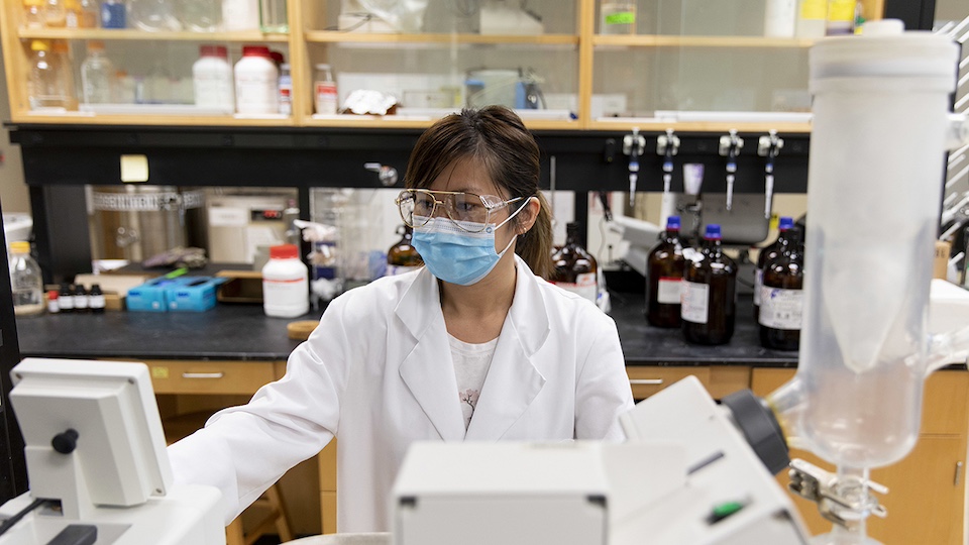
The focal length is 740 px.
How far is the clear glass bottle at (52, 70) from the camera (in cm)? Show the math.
Edges: (51, 41), (51, 109)
Actual size ≈ 24.0 cm
Apparent size = 109 - 41 = 68 px
Distance from the camera = focal length · actual size / apparent size = 740 · 24.0 / 68 = 261.2 cm
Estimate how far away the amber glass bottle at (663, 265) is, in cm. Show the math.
Edges: (670, 215), (664, 328)
Actual size ≈ 37.9 cm
Apparent size = √((670 - 664)² + (328 - 215)²) = 113 px
Distance from the camera = focal length · actual size / apparent size = 740 · 37.9 / 113 = 248.2 cm
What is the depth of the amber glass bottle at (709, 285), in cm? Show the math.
Edges: (711, 224), (707, 345)
Actual size ≈ 38.0 cm
Apparent size = √((711 - 707)² + (345 - 224)²) = 121 px
Distance from the camera = focal length · actual size / apparent size = 740 · 38.0 / 121 = 232.4 cm
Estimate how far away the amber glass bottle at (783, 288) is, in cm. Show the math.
Edges: (792, 223), (786, 351)
Actual size ≈ 38.6 cm
Apparent size = √((792 - 786)² + (351 - 223)²) = 128 px
Distance from the camera = focal length · actual size / apparent size = 740 · 38.6 / 128 = 223.2 cm
